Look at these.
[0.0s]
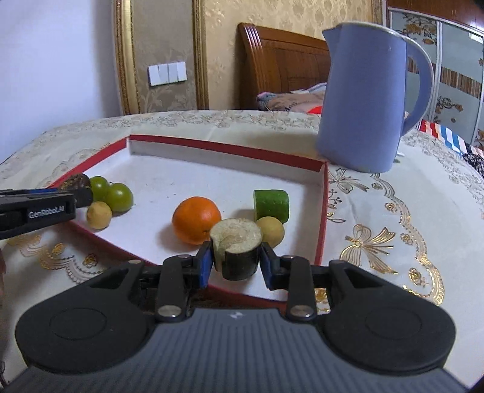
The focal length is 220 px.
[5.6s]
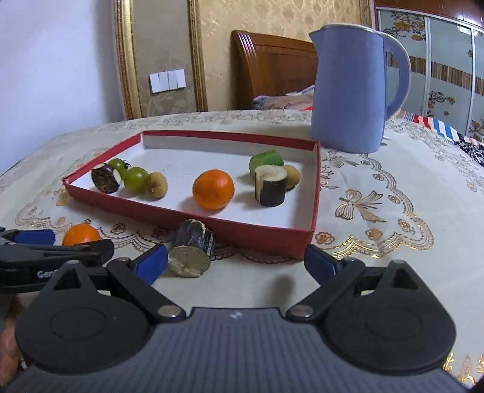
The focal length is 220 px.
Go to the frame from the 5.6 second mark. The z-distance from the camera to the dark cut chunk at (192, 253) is 0.157 m.
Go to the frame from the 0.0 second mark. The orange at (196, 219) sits 0.180 m from the camera.
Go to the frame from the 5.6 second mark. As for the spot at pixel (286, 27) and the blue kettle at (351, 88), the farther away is the spot at pixel (286, 27).
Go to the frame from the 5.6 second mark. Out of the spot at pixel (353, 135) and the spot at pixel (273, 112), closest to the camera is the spot at pixel (353, 135).
